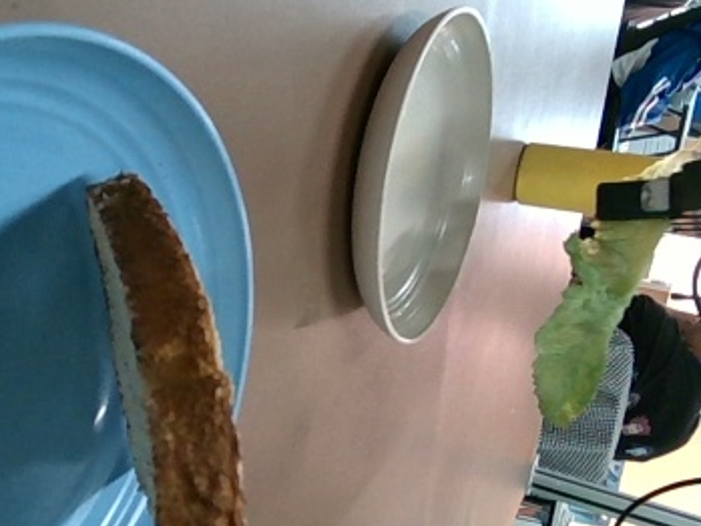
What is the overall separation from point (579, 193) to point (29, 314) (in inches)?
26.07

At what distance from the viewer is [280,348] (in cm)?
38.2

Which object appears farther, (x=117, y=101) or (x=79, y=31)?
(x=117, y=101)

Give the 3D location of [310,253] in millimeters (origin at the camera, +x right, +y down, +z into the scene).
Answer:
(-21, -4, 395)

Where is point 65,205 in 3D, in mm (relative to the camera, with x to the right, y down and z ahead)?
(-82, -17, 219)

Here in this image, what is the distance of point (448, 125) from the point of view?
1.762 ft

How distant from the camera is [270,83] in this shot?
1.074 feet

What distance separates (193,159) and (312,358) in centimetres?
19.6

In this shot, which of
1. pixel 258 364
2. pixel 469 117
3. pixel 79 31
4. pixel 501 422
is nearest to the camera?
pixel 79 31

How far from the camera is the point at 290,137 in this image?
353 mm

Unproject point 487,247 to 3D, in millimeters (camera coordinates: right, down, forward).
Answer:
(127, -13, 762)

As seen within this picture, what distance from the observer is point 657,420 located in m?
2.195

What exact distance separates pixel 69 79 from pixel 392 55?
0.888ft

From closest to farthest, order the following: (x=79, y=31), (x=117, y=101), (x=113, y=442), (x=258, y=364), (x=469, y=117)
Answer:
(x=79, y=31) < (x=117, y=101) < (x=113, y=442) < (x=258, y=364) < (x=469, y=117)

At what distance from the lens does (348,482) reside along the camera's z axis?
1.717ft

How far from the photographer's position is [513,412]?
1.139 m

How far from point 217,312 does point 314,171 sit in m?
0.119

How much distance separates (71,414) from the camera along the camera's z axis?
0.783ft

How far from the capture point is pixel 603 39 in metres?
1.184

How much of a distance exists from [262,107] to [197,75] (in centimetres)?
5.0

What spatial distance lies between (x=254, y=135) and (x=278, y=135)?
0.86 inches

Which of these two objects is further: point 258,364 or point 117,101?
point 258,364

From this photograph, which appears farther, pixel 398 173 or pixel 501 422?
pixel 501 422
